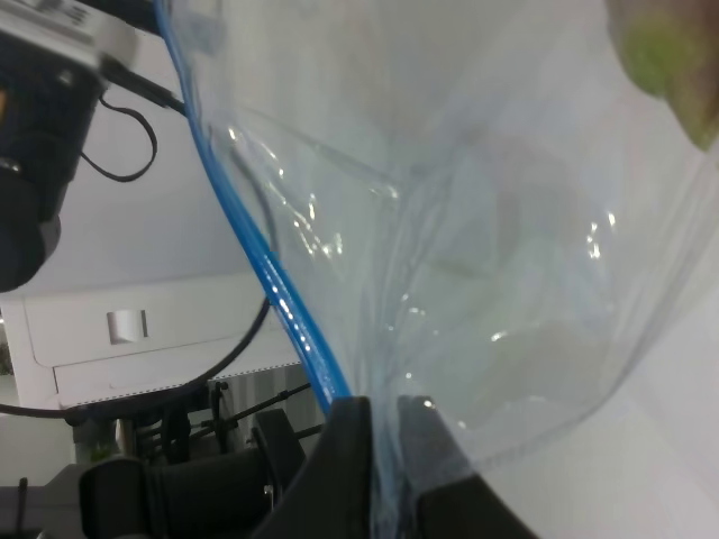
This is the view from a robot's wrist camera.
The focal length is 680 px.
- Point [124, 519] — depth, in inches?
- around 3.7in
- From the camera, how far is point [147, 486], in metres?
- around 0.101m
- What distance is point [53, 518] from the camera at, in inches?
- around 3.2in
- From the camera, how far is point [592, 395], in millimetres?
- around 268mm
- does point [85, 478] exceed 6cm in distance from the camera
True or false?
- true
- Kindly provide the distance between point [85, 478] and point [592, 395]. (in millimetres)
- around 216mm
